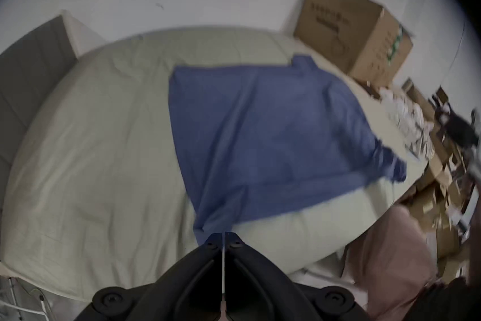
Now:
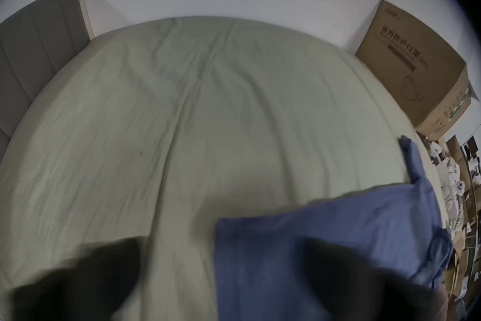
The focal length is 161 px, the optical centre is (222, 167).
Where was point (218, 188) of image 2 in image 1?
[164, 101]
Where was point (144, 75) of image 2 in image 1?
[127, 71]
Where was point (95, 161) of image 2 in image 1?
[107, 107]
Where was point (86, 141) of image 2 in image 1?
[99, 103]
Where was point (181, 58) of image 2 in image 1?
[147, 59]
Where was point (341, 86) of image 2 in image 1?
[253, 54]
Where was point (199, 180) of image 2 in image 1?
[156, 101]
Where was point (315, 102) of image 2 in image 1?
[224, 65]
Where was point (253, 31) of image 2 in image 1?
[195, 34]
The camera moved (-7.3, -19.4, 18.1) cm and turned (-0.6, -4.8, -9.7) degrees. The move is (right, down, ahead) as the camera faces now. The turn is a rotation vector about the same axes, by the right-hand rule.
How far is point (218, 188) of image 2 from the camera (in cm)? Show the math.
Match in image 1: (164, 101)
Lens distortion: too large to triangulate
Depth ≈ 16.3 cm
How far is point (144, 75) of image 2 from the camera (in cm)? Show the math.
Match in image 1: (127, 71)
Lens distortion: too large to triangulate
Depth ≈ 24.9 cm
